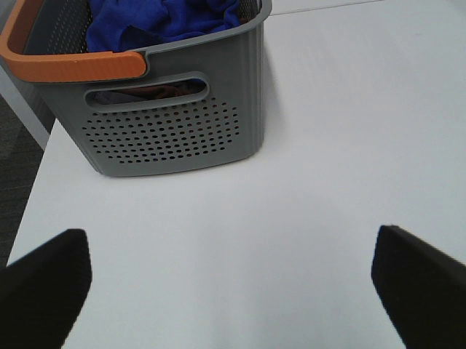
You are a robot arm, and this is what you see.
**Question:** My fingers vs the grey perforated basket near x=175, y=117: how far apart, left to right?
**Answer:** 5.6 cm left

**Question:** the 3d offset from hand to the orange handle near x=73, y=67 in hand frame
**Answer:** 13.3 cm left / 3.6 cm up / 21.9 cm forward

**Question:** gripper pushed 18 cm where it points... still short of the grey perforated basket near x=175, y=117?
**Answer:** Yes

